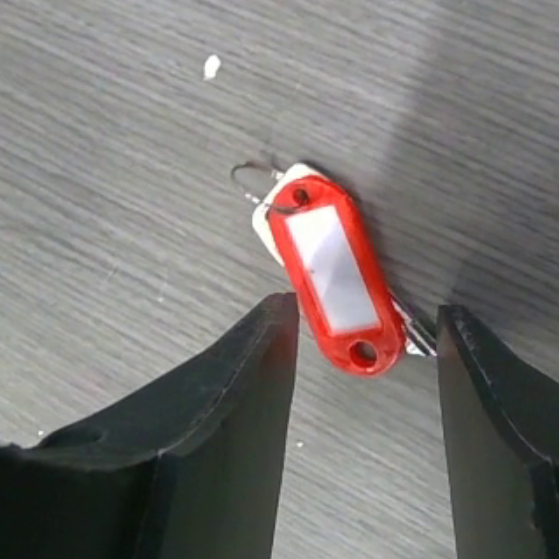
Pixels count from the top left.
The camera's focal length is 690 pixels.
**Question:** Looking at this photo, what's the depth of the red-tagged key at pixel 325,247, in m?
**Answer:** Seen from the camera, the red-tagged key at pixel 325,247 lies at a depth of 0.15 metres.

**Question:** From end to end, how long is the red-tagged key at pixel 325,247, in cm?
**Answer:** The physical length of the red-tagged key at pixel 325,247 comes to roughly 5 centimetres.

